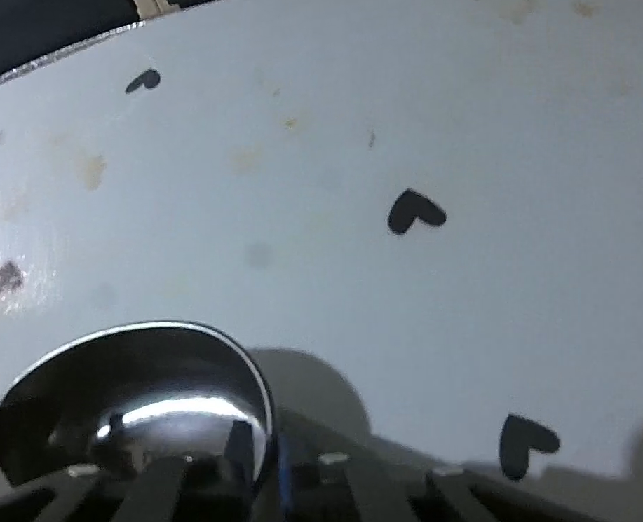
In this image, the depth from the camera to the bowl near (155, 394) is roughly 175 mm.
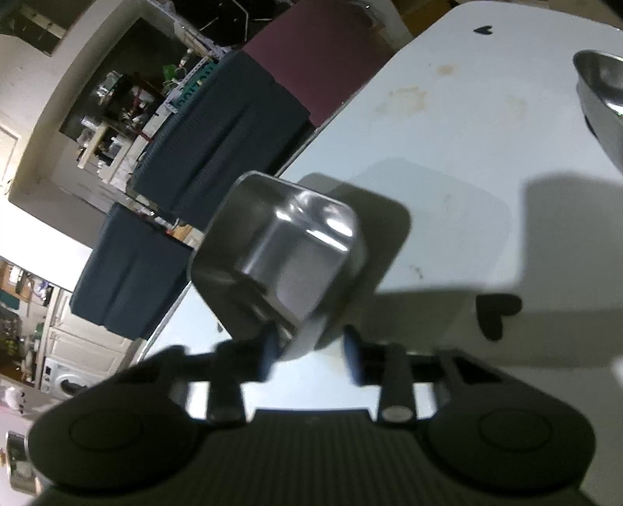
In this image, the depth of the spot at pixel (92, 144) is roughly 1249 mm.
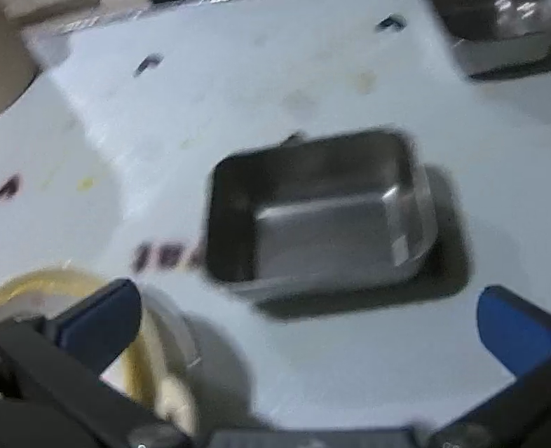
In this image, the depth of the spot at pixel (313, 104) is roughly 438 mm.
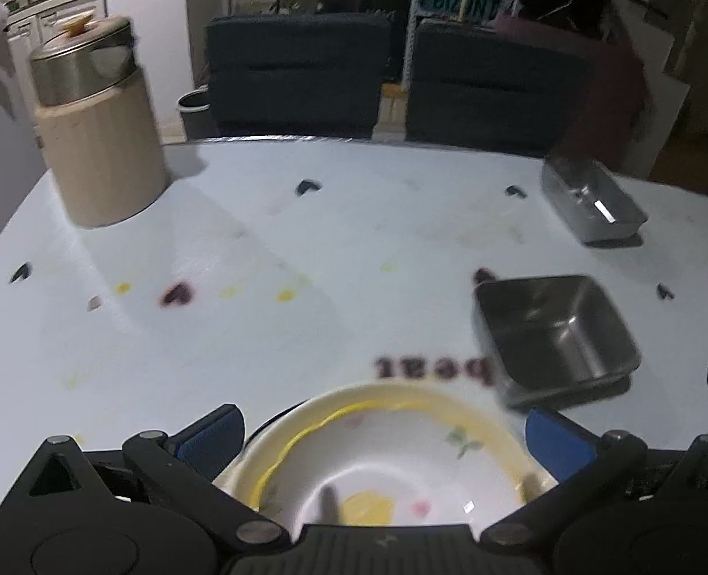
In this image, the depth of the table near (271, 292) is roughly 379 mm.
